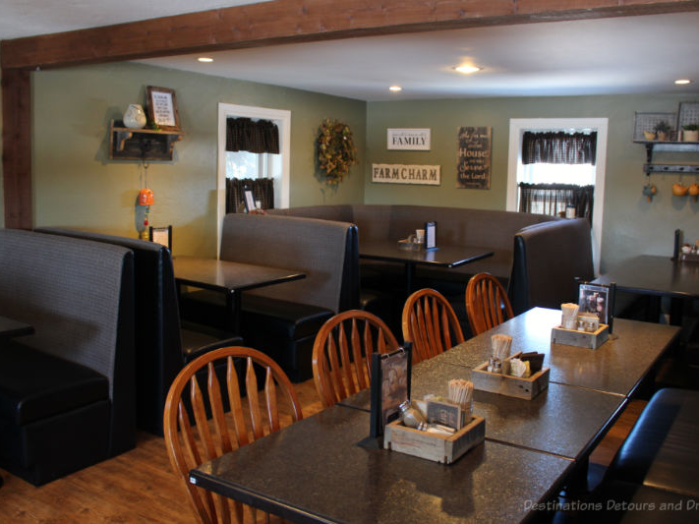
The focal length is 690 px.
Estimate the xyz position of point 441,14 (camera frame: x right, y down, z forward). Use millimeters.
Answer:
(321, -861, 2403)

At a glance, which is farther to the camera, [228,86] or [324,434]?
[228,86]

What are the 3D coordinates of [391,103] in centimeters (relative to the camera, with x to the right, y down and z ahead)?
(43, -163, 711)

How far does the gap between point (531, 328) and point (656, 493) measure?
0.97 metres

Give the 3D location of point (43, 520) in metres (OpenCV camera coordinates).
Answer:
(-1.18, 1.00, 2.69)

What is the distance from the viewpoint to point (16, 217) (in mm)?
4130

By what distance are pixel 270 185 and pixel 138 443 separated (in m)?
3.17

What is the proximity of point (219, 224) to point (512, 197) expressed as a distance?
2.81m

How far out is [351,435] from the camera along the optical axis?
5.79 feet

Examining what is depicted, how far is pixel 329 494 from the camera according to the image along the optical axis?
4.76ft

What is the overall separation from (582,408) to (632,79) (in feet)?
12.3

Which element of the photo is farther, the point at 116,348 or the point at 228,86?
the point at 228,86

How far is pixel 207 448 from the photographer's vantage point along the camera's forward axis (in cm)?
174

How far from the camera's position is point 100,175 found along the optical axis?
4.58 metres

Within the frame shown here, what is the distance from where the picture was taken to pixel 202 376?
11.8 ft

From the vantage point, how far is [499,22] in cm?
238

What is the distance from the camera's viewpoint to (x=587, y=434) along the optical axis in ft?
5.82

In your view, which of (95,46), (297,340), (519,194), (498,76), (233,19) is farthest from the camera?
(519,194)

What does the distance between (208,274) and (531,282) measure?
201cm

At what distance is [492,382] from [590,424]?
0.33 metres

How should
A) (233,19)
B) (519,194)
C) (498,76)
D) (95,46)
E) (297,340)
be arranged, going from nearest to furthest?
(233,19)
(95,46)
(297,340)
(498,76)
(519,194)

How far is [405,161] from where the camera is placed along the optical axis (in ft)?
23.4

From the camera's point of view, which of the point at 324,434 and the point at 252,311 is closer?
the point at 324,434
